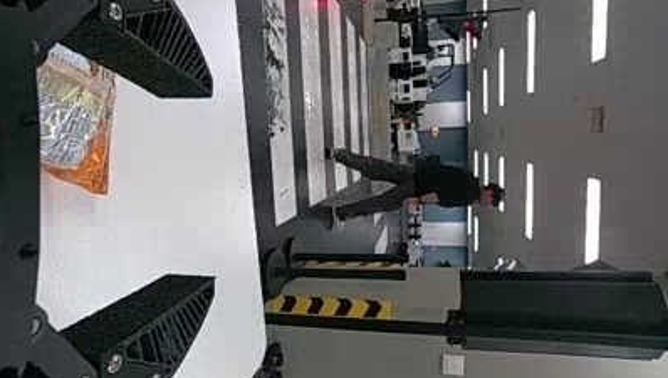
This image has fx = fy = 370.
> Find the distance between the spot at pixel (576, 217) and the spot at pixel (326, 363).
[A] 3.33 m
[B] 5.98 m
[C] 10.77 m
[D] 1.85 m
A
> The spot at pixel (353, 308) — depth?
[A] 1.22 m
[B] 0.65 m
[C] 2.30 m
C
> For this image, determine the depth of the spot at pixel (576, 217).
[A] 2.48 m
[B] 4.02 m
B
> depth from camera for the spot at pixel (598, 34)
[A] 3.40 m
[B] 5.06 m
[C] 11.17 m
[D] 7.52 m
A
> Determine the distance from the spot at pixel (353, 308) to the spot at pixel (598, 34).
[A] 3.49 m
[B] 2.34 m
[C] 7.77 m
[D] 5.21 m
A
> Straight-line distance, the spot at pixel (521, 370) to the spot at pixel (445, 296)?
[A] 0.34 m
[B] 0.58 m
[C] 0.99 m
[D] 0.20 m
B
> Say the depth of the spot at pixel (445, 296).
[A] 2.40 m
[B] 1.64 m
A
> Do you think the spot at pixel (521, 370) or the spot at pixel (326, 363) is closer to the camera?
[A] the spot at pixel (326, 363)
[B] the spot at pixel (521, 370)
B
